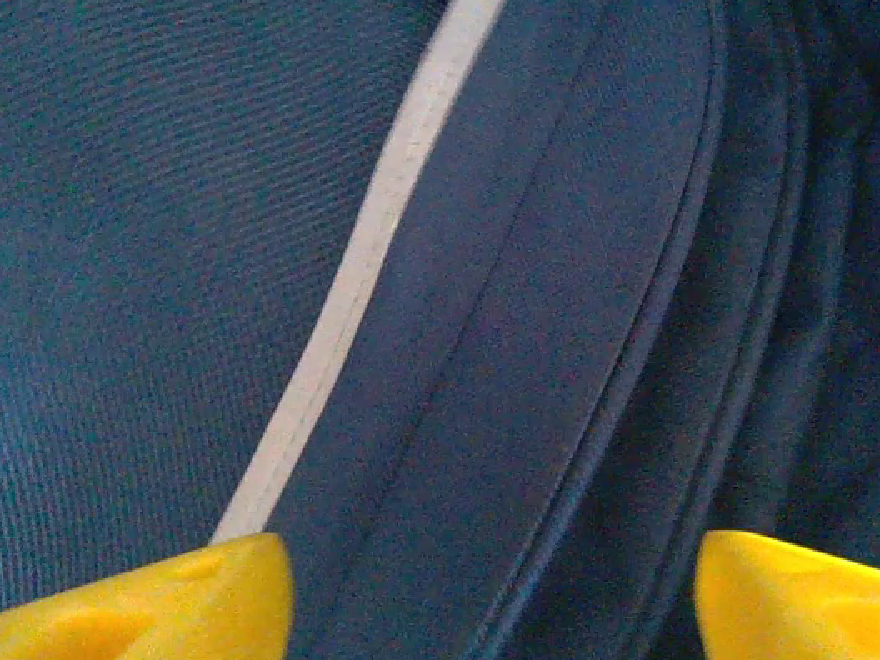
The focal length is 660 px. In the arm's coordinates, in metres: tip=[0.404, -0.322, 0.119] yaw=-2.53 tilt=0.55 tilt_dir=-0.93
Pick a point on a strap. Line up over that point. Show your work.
Strap: pixel (279, 454)
Spot straight below the gripper: (496, 523)
Gap right in the image ≈ -0.044 m
Gap up in the image ≈ 0.012 m
Image right, in the arm's axes = (cos(yaw), sin(yaw)) = (cos(-2.53), sin(-2.53)) = (-0.819, -0.574)
Image up, in the arm's axes = (-sin(yaw), cos(yaw)) = (0.574, -0.819)
Move = gap right × image right + gap up × image up = -0.044 × (-0.819, -0.574) + 0.012 × (0.574, -0.819) = (0.043, 0.015) m
Goal = tip + move = (0.404, -0.322) + (0.043, 0.015) = (0.447, -0.307) m
Length of the move = √(0.043² + 0.015²) = 0.046 m
Lined up to begin with (within 0.02 m)? 0.046 ≥ 0.02, so no
